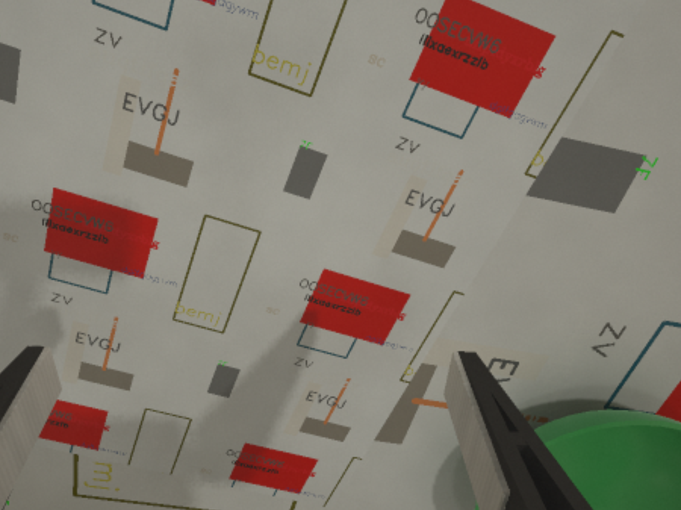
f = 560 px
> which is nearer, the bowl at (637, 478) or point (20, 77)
point (20, 77)
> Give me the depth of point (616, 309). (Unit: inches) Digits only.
10.0
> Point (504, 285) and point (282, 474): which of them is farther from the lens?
point (282, 474)
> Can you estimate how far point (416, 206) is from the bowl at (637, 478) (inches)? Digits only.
8.0
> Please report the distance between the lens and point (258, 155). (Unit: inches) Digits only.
8.0
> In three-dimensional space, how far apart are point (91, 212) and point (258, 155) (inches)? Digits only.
2.7
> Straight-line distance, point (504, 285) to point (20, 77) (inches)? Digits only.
7.9
